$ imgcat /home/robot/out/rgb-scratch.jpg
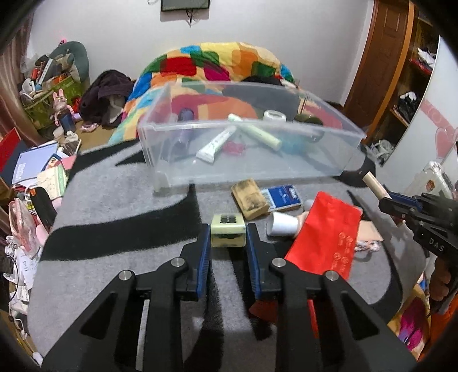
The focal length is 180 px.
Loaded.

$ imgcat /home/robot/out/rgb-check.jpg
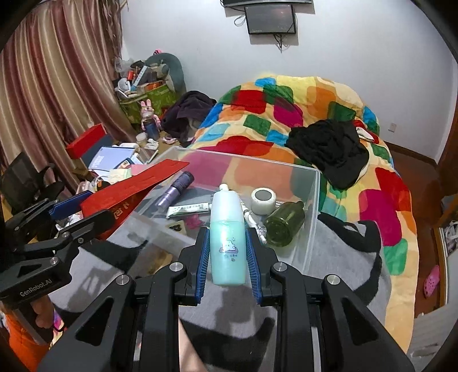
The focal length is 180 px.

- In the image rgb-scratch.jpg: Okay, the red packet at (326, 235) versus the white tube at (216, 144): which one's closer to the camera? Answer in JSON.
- {"estimate": "red packet"}
